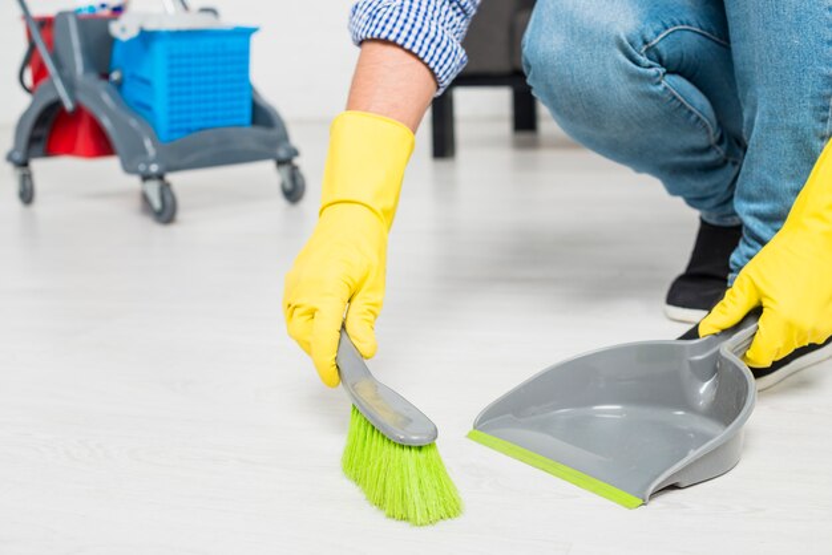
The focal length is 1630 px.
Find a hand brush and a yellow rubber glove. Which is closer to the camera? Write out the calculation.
Hand brush: at (392, 448), depth ≈ 132.4 cm
Yellow rubber glove: at (347, 239), depth ≈ 151.0 cm
Depths: 132.4 < 151.0
Closer: hand brush
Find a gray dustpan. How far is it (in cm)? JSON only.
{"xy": [630, 416], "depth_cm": 150.9}
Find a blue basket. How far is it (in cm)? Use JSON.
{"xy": [186, 79], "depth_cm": 278.2}
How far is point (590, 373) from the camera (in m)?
1.517
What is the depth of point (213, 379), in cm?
170.8
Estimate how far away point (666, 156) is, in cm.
184.4
